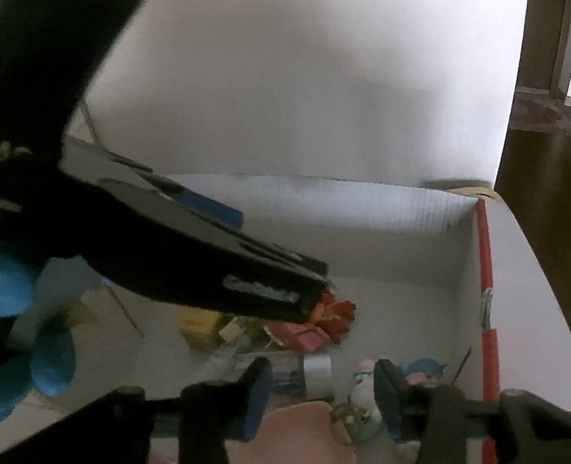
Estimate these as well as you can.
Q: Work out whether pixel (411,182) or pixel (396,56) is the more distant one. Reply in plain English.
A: Comparing how far pixel (411,182) and pixel (396,56) are from the camera, the farther is pixel (411,182).
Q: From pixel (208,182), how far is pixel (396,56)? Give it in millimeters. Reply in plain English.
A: The estimated distance from pixel (396,56) to pixel (208,182) is 809 mm.
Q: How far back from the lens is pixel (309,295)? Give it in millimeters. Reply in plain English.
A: The distance between the camera and pixel (309,295) comes out to 122 mm.
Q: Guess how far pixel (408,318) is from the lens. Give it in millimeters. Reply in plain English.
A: Measured from the camera, pixel (408,318) is 305 mm away.
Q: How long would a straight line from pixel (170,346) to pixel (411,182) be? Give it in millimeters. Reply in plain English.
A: The distance of pixel (170,346) from pixel (411,182) is about 1038 mm.
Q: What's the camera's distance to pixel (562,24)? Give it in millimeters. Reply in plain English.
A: Seen from the camera, pixel (562,24) lies at a depth of 1881 mm.
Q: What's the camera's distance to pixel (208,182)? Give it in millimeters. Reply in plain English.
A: Seen from the camera, pixel (208,182) lies at a depth of 316 mm.
